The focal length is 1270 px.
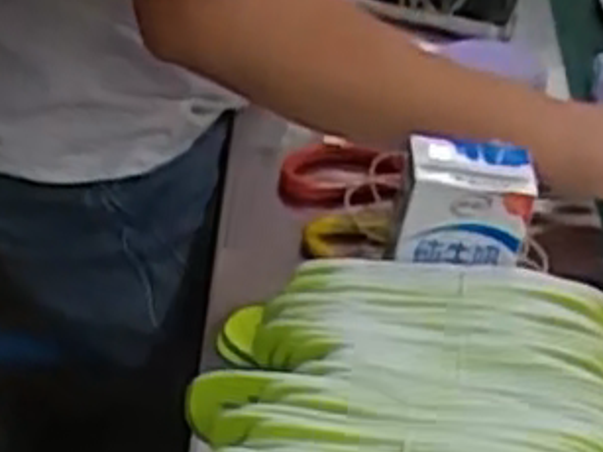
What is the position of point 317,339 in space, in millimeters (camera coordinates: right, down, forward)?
(8, 55, 616)

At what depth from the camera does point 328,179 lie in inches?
32.53

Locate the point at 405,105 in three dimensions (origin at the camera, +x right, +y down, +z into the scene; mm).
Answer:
(59, -69, 742)

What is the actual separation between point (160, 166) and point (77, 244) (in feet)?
0.25

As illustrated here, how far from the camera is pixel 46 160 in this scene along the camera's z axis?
81.1cm

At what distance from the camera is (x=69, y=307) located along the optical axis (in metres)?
0.87

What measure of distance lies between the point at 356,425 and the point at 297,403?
0.03 m

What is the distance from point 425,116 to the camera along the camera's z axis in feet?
2.46

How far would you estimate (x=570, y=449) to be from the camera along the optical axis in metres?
0.57

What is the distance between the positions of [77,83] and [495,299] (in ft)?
1.02

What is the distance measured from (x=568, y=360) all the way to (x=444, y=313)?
0.213 feet

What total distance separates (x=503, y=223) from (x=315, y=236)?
0.13 meters

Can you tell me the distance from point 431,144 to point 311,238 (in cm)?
11.3

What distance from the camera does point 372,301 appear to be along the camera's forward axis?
641mm

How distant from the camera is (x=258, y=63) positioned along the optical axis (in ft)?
2.23

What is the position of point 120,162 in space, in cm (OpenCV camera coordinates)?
(-11.8, -4.1, 82.7)

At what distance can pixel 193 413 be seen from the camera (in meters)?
0.60

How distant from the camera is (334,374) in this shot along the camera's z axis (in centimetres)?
58.8
